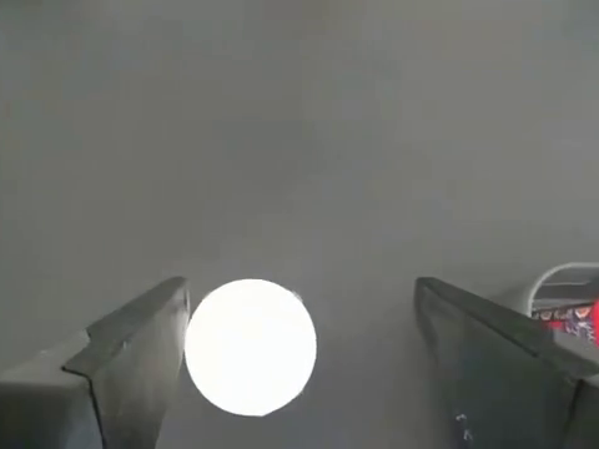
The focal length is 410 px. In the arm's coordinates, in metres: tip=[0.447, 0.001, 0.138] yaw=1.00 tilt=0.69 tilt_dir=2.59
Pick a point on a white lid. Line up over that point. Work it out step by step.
White lid: at (251, 346)
Where the gripper would land: (296, 309)
Gap right in the picture ≈ -0.016 m
Gap up in the picture ≈ -0.012 m
Picture right, in the arm's axes = (cos(yaw), sin(yaw)) = (cos(1.00), sin(1.00)) = (0.540, 0.841)
Picture up, in the arm's axes = (-sin(yaw), cos(yaw)) = (-0.841, 0.540)
Move = gap right * picture right + gap up * picture up = -0.016 * (0.540, 0.841) + (-0.012) * (-0.841, 0.540) = (0.001, -0.020) m
Target = tip + move = (0.447, 0.001) + (0.001, -0.020) = (0.448, -0.019) m
Distance to move = sqrt(0.001^2 + (-0.020)^2) = 0.02002 m
Already lined up (within 0.02 m)? 0.02002 >= 0.02, so no
